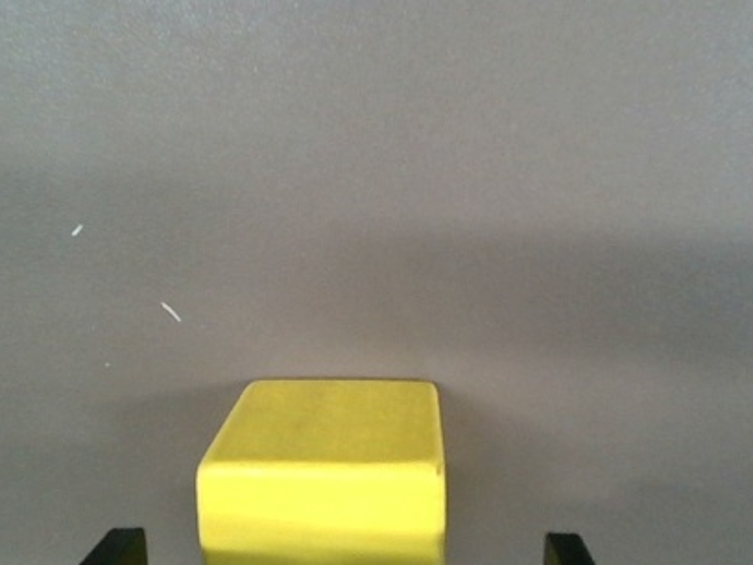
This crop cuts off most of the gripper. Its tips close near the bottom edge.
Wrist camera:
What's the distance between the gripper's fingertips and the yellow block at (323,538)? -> 2.5cm.
